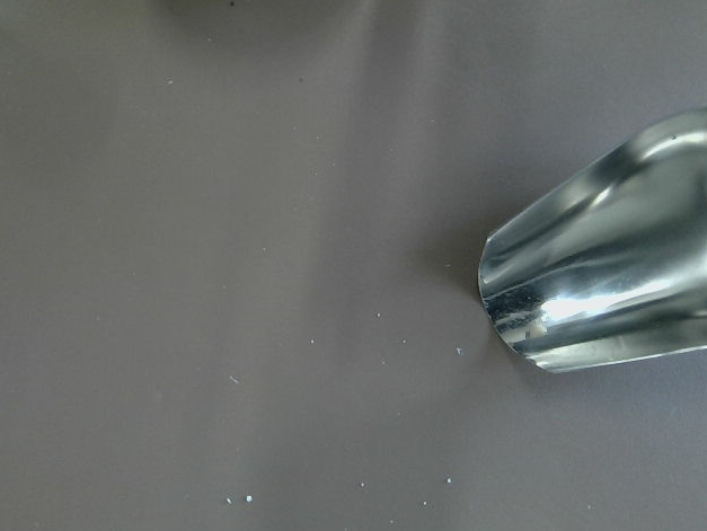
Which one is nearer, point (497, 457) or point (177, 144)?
point (497, 457)

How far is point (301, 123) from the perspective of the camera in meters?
0.290

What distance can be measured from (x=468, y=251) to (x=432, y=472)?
11.2cm

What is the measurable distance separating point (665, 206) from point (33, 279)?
1.105ft

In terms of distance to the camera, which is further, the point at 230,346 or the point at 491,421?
the point at 230,346

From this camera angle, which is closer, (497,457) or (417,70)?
(497,457)

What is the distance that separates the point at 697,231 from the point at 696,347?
0.052 meters

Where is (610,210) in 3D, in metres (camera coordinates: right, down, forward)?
(0.118, -0.025, 0.239)

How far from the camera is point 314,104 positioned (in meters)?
0.291

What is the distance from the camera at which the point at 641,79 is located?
265 millimetres

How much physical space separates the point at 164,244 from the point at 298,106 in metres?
0.108

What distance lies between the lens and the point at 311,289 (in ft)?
0.913

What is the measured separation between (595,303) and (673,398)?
0.060 m

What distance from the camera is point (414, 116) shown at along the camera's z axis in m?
0.281

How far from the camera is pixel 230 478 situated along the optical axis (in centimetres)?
27.3

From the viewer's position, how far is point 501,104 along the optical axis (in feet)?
0.901

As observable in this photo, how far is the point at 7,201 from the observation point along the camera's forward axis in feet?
1.027

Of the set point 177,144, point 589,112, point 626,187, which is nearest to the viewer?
point 626,187

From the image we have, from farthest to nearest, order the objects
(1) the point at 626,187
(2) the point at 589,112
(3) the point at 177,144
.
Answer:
(3) the point at 177,144 > (2) the point at 589,112 > (1) the point at 626,187

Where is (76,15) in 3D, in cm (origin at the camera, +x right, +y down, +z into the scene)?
(-17.2, -15.5, 32.1)

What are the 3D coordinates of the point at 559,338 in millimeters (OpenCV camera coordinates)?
(97, 34, 245)

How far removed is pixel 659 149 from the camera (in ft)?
0.785

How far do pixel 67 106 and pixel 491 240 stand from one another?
262 millimetres
